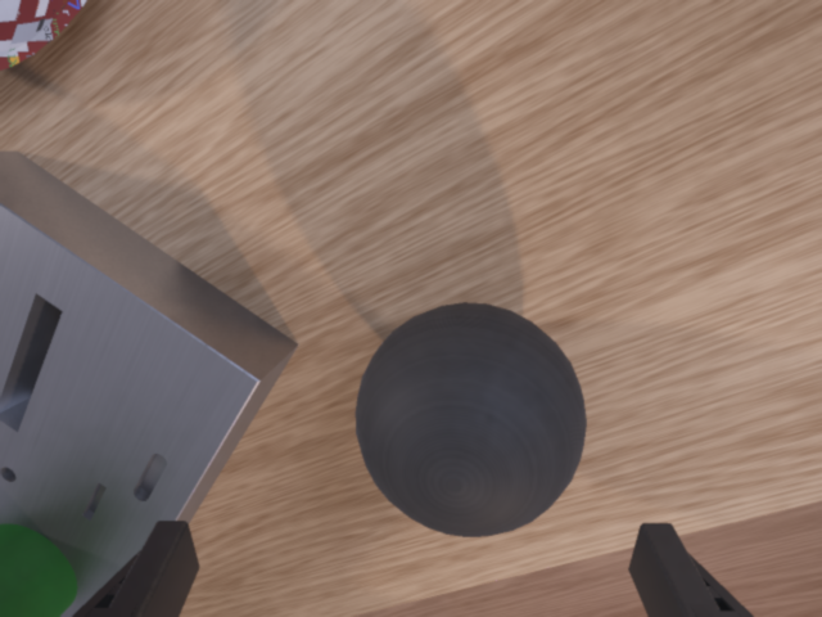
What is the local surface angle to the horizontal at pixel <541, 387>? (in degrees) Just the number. 56
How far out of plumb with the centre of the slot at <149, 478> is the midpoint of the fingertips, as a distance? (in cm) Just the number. 13.4
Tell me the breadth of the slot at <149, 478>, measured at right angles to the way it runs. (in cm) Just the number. 0.7
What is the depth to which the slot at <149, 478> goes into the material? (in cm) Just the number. 0.5
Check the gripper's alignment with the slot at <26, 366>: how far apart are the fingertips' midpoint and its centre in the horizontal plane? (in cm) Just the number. 17.1
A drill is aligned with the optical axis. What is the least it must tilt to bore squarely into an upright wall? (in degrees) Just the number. 68
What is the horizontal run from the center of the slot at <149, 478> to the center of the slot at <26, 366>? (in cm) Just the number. 6.5
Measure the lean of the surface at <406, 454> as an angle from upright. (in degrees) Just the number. 67
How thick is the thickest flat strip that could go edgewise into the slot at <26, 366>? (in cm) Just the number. 1.2
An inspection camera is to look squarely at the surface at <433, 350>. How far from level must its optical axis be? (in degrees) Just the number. 28
